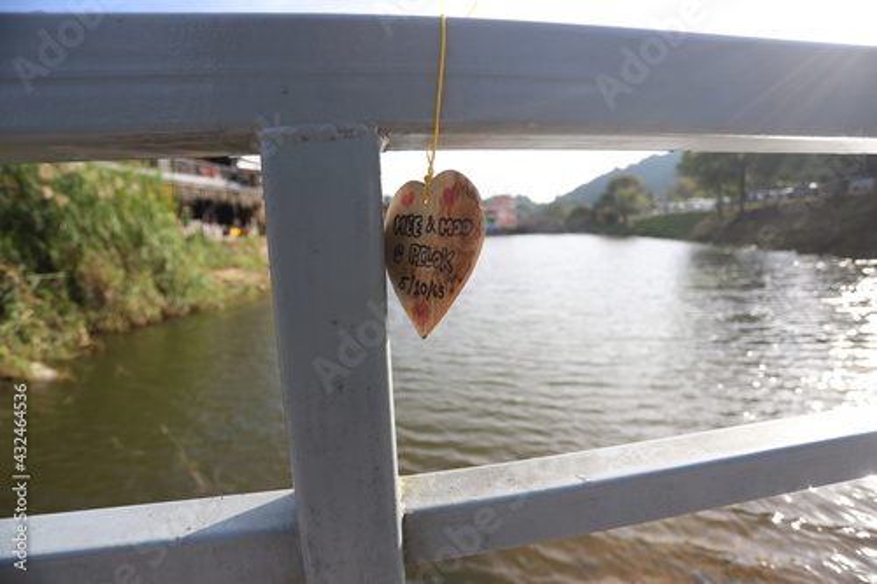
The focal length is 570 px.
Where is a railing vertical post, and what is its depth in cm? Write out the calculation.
Pixel: (334, 346)
Edges: (316, 125), (355, 581)
Size in the image = √((355 − 316)² + (581 − 125)²) = 458 px
True size ≈ 20.5 cm
Depth = focal length × true size ÷ size in the image = 570 × 20.5 ÷ 458 = 25.5 cm
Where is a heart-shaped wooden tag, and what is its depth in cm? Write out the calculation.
Pixel: (432, 246)
Edges: (418, 334), (446, 170)
Size in the image = √((446 − 418)² + (334 − 170)²) = 166 px
True size ≈ 8.5 cm
Depth = focal length × true size ÷ size in the image = 570 × 8.5 ÷ 166 = 29.2 cm
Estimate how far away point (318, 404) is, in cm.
26.2
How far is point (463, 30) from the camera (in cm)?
25.4
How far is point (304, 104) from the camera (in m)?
0.24
